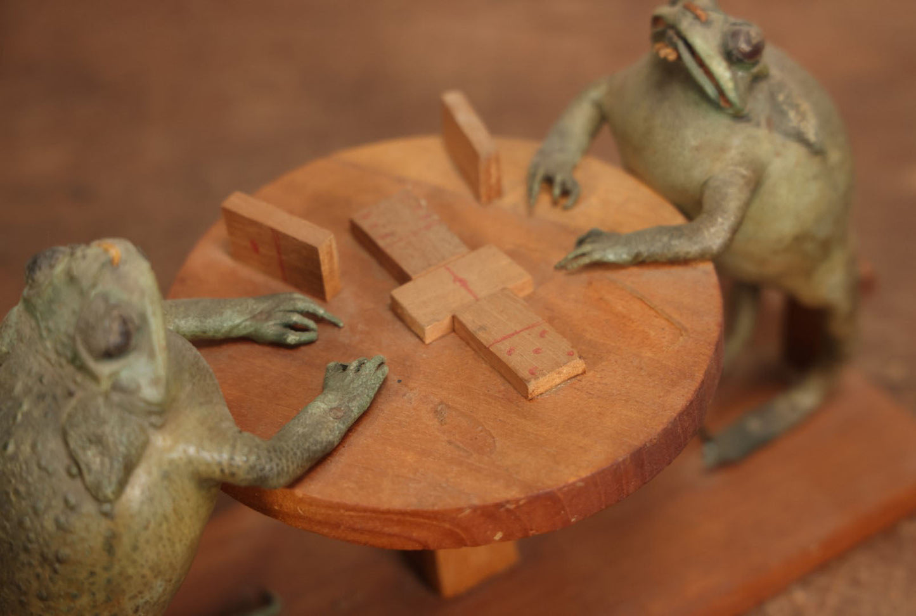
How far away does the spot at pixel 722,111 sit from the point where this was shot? The spot at pixel 722,111 sits about 29.5 cm away.
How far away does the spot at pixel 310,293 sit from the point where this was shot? The spot at pixel 310,293 sits about 28.3 cm away.
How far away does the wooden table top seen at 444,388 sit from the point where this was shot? The wooden table top seen at 444,388 sits about 26.0 cm away.
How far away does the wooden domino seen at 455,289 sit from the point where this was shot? The wooden domino seen at 455,289 sits about 27.6 cm away.
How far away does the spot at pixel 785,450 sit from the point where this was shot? The spot at pixel 785,450 sits about 37.6 cm away.
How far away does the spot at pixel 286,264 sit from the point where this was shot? The spot at pixel 286,264 sits about 28.3 cm away.
